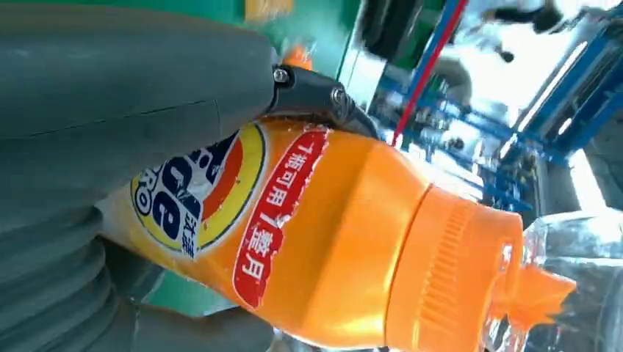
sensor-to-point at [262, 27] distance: 45.2 cm
